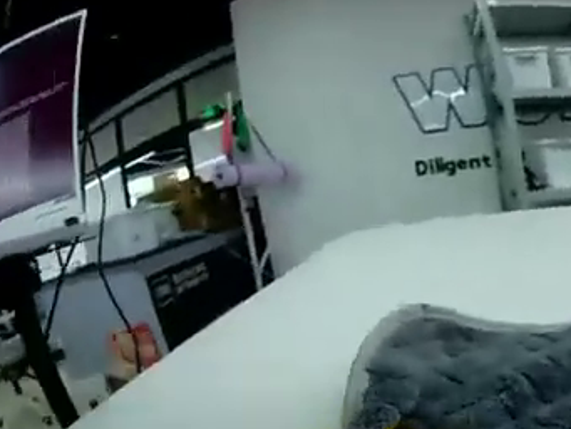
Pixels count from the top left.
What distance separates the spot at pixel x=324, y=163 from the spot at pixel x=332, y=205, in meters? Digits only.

0.299

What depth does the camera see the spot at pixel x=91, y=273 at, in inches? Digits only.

67.6

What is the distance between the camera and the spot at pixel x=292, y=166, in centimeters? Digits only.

251.9

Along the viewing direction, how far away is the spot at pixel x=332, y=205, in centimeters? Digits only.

246.5

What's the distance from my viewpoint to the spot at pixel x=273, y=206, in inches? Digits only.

101.6

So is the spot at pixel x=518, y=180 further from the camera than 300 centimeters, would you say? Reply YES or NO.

NO

